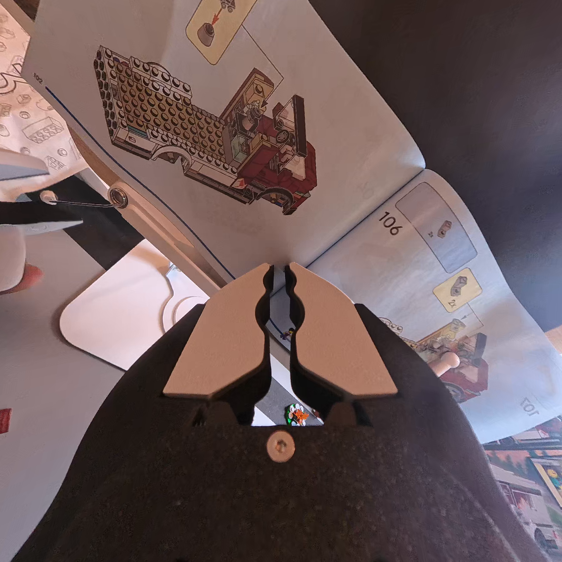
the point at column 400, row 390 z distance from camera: 2.5 inches.
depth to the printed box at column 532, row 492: 11.9 inches.
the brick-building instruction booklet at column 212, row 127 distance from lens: 4.8 inches.
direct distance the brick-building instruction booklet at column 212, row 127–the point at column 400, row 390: 5.6 inches.
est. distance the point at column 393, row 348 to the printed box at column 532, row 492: 17.3 inches.
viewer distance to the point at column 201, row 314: 3.5 inches.
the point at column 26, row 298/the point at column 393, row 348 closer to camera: The point at column 393, row 348.
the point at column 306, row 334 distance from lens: 3.2 inches.
